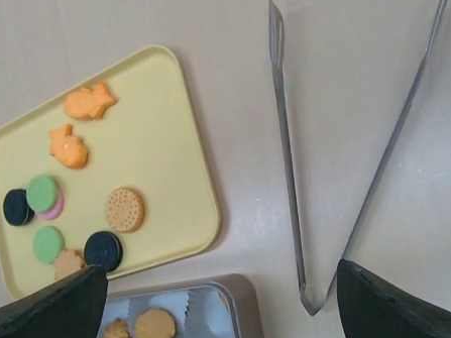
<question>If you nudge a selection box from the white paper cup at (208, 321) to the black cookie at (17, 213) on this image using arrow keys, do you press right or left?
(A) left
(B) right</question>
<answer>A</answer>
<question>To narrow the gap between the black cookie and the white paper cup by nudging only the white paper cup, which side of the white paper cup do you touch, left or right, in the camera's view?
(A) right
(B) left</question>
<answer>A</answer>
